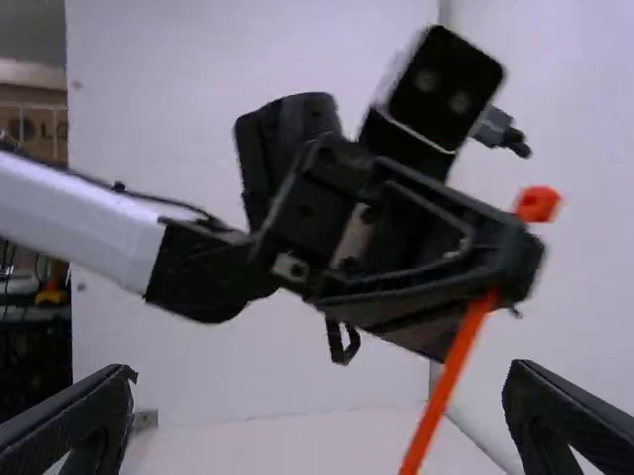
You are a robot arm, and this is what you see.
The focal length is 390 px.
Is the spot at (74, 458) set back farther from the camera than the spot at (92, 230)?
Nope
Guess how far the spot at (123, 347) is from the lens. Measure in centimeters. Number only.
77.6
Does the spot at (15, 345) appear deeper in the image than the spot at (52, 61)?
Nope
